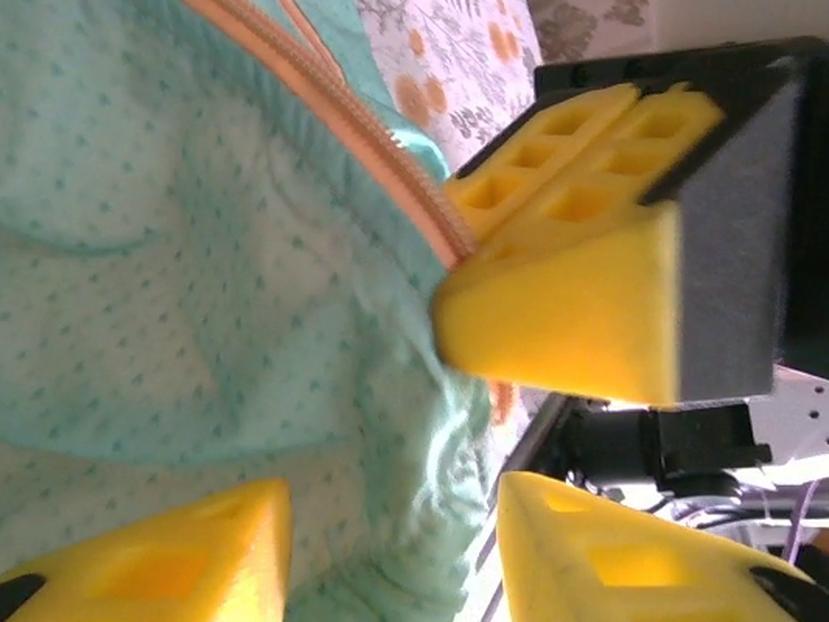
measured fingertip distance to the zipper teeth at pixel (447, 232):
4 centimetres
